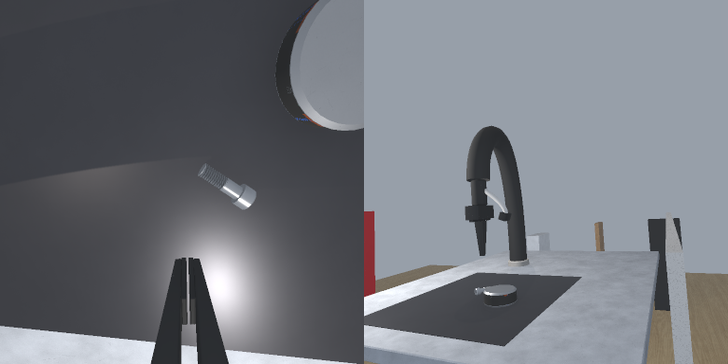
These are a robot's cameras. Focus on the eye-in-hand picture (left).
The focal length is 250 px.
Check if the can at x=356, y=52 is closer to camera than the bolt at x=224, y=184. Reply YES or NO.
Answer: YES.
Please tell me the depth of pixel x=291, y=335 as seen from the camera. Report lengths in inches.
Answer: 10.2
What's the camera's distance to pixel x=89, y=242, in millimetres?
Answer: 229
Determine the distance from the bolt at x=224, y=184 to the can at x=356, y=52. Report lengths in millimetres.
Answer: 113
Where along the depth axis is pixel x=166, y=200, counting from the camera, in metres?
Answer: 0.218
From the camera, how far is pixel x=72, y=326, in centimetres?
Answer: 25.6
